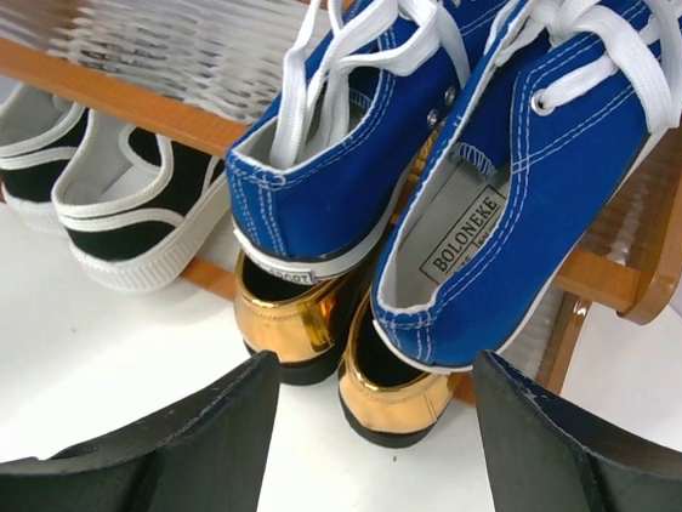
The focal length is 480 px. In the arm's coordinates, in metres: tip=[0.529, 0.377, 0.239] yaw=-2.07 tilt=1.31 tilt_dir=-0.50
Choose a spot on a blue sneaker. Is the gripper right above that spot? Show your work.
Blue sneaker: pixel (573, 78)
Where the gripper would land: (375, 432)
Error right in the image ≈ 0.069 m
Error up in the image ≈ 0.098 m
Image right, in the arm's axes = (cos(yaw), sin(yaw)) = (cos(-2.07), sin(-2.07)) = (-0.479, -0.878)
Image up, in the arm's axes = (-sin(yaw), cos(yaw)) = (0.878, -0.479)
Move = error right × image right + error up × image up = 0.069 × (-0.479, -0.878) + 0.098 × (0.878, -0.479) = (0.053, -0.108) m
Target = tip + move = (0.529, 0.377) + (0.053, -0.108) = (0.582, 0.269) m
Distance to move = √(0.053² + (-0.108)²) = 0.120 m
Lined up (within 0.02 m)? 0.120 ≥ 0.02, so no
